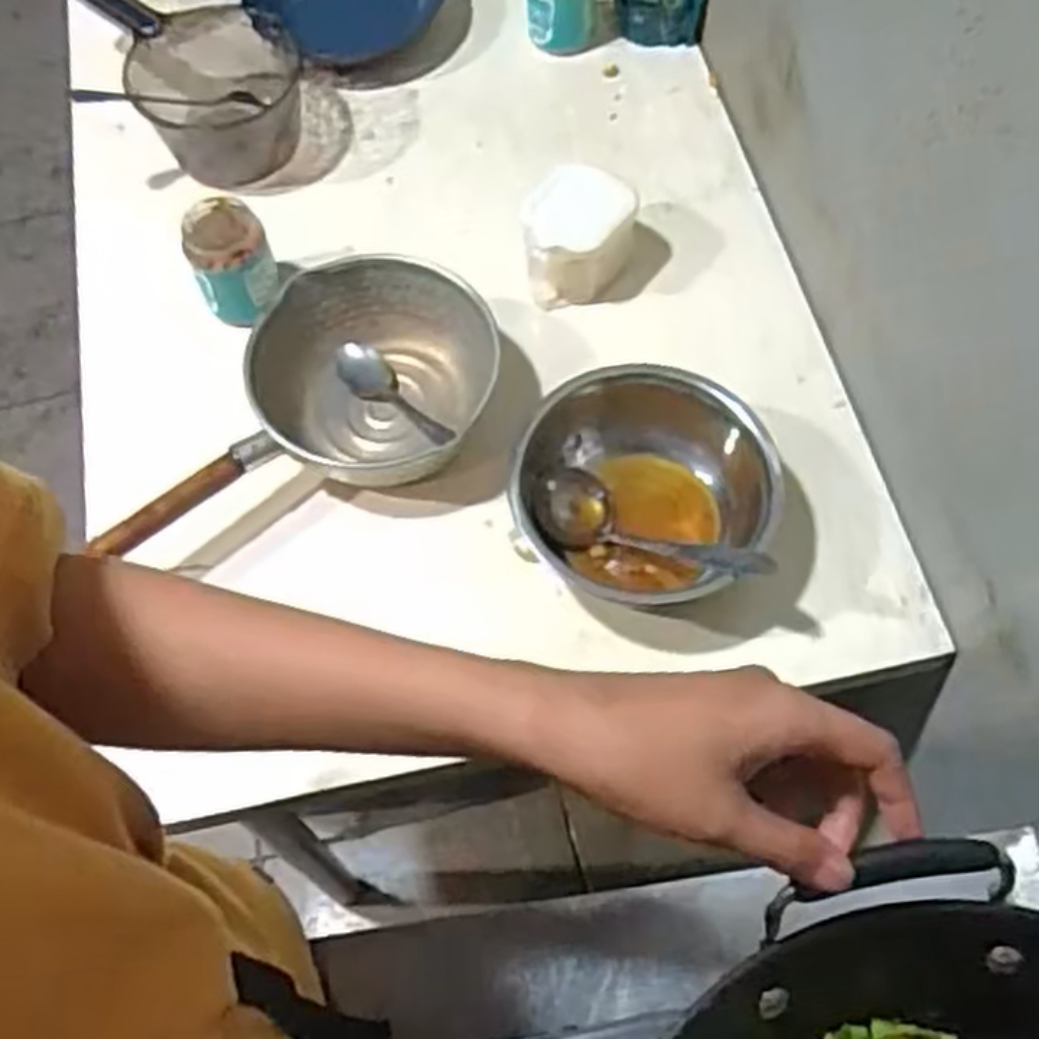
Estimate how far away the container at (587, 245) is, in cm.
88.4
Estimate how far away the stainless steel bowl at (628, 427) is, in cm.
77.0
